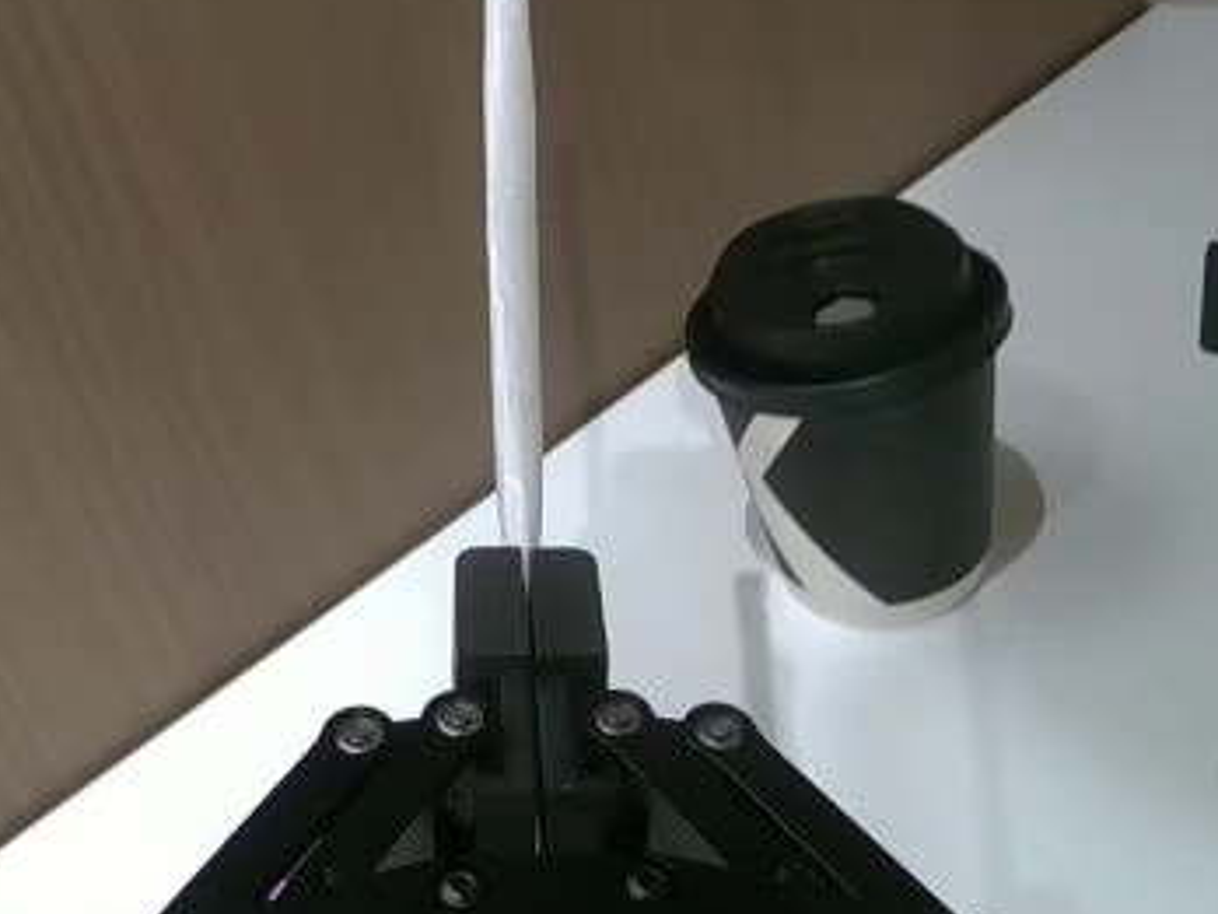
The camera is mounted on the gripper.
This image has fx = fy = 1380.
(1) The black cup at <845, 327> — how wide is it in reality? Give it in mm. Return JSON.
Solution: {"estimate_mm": 75}
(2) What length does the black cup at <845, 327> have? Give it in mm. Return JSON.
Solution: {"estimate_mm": 120}
